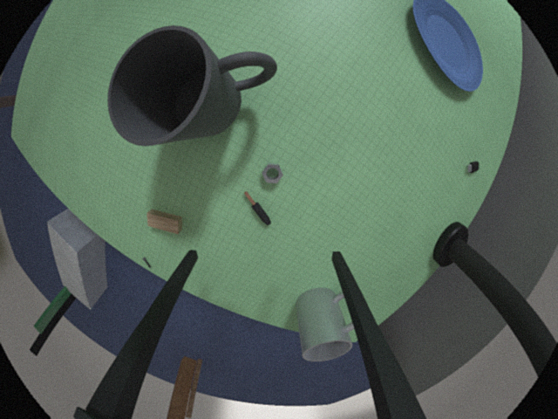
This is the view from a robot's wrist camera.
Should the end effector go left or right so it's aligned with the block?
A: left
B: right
A
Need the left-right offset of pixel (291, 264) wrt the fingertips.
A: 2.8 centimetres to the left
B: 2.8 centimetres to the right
B
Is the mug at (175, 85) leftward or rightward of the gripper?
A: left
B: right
A
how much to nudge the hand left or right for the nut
0.6 centimetres to the right.
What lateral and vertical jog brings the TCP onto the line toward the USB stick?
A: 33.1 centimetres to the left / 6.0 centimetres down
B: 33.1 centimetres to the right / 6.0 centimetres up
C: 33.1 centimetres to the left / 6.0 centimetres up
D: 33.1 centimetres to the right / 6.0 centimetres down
B
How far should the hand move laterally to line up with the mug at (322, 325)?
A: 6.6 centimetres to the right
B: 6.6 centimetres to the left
A
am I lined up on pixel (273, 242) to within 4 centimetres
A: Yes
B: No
B
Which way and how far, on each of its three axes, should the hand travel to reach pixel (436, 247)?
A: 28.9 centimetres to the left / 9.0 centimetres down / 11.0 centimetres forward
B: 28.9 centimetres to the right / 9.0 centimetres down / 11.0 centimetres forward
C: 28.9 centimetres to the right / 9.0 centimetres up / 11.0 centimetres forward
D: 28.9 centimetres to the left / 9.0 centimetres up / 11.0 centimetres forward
B
